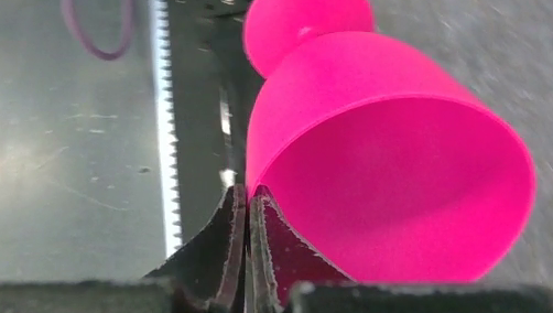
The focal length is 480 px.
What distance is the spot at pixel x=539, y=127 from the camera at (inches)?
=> 16.3 in
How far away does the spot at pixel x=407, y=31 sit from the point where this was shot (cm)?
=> 44.3 cm
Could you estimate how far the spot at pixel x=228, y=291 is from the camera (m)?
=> 0.072 m
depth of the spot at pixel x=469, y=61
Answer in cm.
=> 43.1 cm
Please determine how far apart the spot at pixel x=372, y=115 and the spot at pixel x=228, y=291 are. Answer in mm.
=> 126 mm
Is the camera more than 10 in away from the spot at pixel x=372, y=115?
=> no
